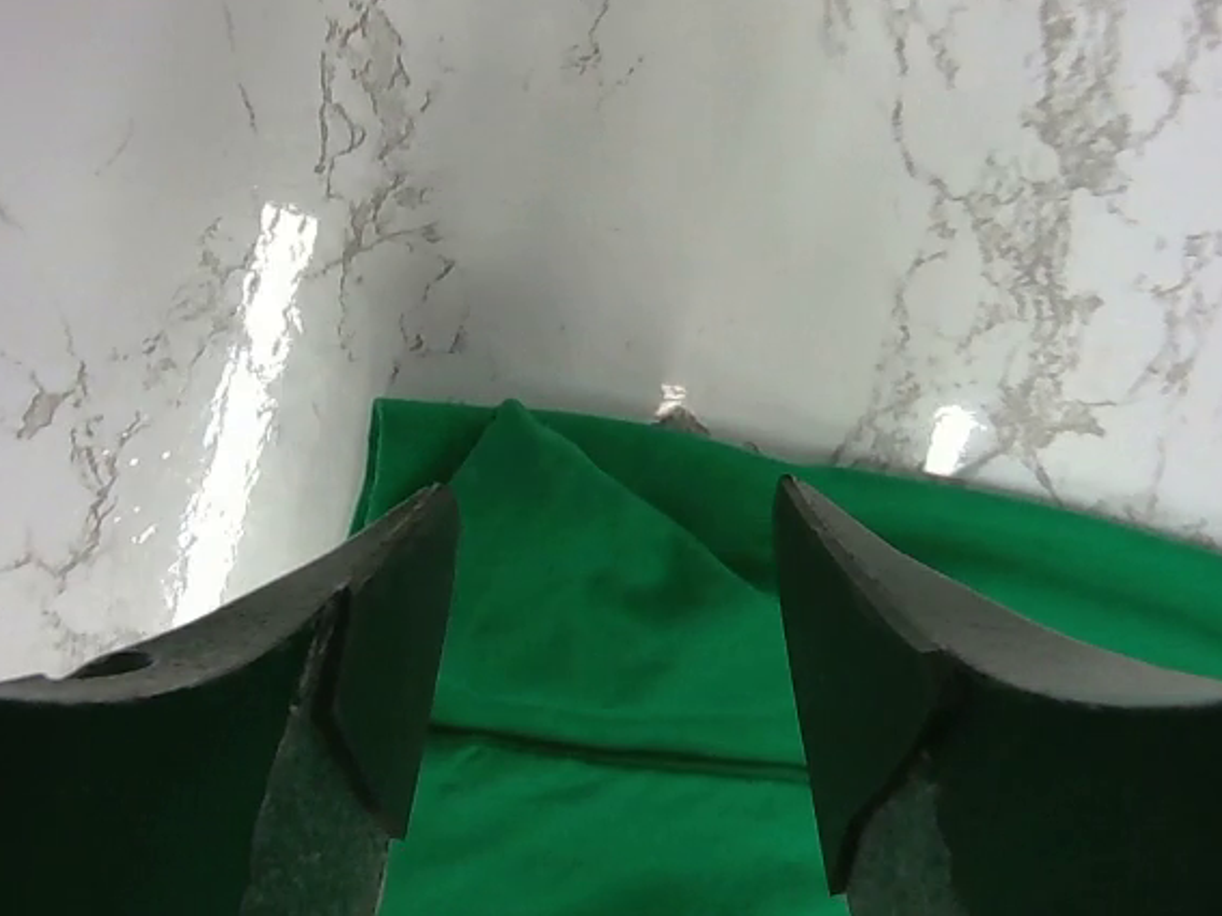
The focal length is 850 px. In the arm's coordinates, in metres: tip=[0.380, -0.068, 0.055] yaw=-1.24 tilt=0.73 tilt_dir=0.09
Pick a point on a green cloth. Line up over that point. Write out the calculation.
Green cloth: pixel (628, 636)
Where the gripper would land: (578, 461)
Gap right in the picture ~ 0.013 m
Gap up in the picture ~ -0.045 m
Picture right, in the arm's axes = (cos(yaw), sin(yaw)) = (cos(-1.24), sin(-1.24)) = (0.325, -0.946)
Picture up, in the arm's axes = (-sin(yaw), cos(yaw)) = (0.946, 0.325)
Move = gap right * picture right + gap up * picture up = 0.013 * (0.325, -0.946) + (-0.045) * (0.946, 0.325) = (-0.038, -0.027) m
Goal = tip + move = (0.380, -0.068) + (-0.038, -0.027) = (0.342, -0.095) m
Length of the move = sqrt((-0.038)**2 + (-0.027)**2) = 0.047 m
Lined up to begin with (within 0.02 m)? 0.047 >= 0.02, so no
